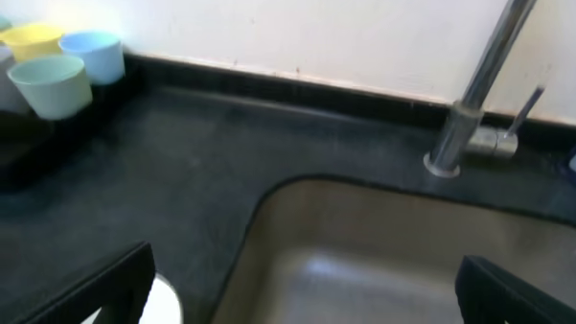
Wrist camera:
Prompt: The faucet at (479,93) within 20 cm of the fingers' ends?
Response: No.

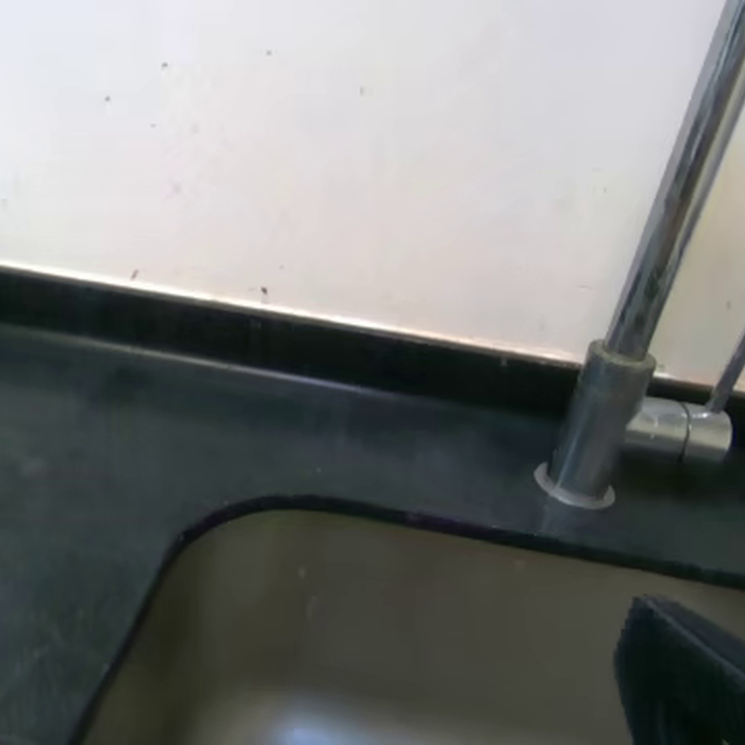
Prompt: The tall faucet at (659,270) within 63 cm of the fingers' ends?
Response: Yes.

